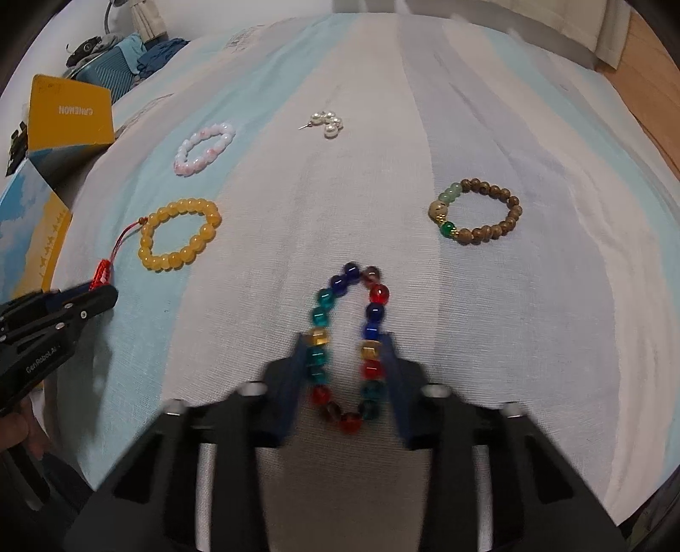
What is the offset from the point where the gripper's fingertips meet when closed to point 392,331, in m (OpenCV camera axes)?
(0.020, -0.011, -0.010)

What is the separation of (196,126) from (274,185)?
182mm

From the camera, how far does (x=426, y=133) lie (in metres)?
0.192

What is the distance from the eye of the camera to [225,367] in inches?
4.51

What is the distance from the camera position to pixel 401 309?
0.124 meters

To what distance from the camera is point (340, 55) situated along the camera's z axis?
13.76 inches

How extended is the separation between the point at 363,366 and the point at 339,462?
0.152 ft

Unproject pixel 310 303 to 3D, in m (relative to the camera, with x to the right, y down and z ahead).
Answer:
(-0.018, 0.013, 0.127)

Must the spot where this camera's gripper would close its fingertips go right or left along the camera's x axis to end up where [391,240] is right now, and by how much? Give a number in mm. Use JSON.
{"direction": "right", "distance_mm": 23}

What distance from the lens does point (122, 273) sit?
0.141 meters

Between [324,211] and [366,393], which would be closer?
[366,393]

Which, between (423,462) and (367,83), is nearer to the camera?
(423,462)

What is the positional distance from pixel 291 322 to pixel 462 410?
0.282 feet

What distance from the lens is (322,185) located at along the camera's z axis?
0.536 feet

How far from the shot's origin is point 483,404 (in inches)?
3.99

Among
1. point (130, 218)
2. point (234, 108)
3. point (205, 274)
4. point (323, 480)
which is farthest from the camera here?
point (234, 108)

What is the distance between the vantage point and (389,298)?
0.127 meters

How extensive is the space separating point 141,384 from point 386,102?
317mm

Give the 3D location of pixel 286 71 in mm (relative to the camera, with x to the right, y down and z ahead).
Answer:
(-97, -329, 314)

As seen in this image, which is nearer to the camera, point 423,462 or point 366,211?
point 423,462

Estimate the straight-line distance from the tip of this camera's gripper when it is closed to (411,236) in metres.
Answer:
0.070

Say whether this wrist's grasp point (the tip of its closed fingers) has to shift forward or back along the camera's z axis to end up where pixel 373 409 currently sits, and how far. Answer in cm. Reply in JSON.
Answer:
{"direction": "back", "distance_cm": 2.6}

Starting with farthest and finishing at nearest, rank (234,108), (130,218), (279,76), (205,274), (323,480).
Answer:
1. (279,76)
2. (234,108)
3. (130,218)
4. (205,274)
5. (323,480)

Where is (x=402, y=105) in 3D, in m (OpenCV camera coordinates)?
(0.057, -0.176, 0.223)

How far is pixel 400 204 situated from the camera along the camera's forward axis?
15.3cm

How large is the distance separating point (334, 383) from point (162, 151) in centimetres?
29.3

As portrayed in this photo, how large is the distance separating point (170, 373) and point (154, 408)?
0.025m
